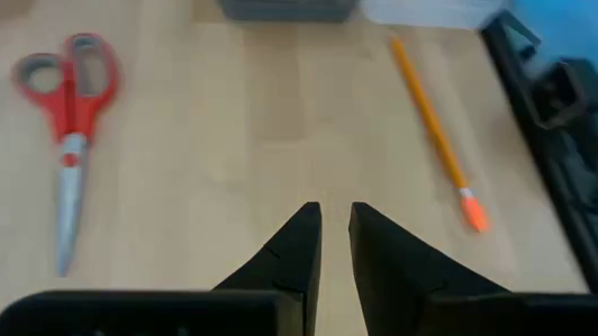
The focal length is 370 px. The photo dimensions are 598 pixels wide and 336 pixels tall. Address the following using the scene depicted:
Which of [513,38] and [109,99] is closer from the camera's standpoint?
[109,99]

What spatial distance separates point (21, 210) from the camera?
0.248 metres

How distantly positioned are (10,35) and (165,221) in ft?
0.739

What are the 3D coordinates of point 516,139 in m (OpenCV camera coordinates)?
(0.190, -0.025, 0.314)

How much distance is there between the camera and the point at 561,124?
0.286 metres

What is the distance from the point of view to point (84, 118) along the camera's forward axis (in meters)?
0.275

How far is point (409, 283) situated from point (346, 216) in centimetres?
20.7

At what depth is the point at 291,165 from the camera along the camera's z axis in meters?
0.282

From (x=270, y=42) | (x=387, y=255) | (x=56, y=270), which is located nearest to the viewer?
(x=387, y=255)

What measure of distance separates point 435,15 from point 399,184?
180 mm

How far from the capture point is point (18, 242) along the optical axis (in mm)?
239

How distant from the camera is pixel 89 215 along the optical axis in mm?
251

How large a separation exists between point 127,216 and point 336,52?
0.225 m

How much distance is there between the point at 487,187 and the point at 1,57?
1.354ft

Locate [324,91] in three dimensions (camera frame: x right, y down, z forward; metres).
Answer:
(0.022, -0.066, 0.315)

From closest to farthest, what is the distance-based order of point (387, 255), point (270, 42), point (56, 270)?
point (387, 255) < point (56, 270) < point (270, 42)

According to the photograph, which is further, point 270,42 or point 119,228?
point 270,42

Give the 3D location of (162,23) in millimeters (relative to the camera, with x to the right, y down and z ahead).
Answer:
(-126, -134, 332)

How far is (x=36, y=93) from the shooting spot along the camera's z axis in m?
0.281

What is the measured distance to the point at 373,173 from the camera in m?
0.285

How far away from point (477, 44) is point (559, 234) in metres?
0.194

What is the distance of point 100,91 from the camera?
292 mm

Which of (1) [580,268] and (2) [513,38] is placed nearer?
(1) [580,268]
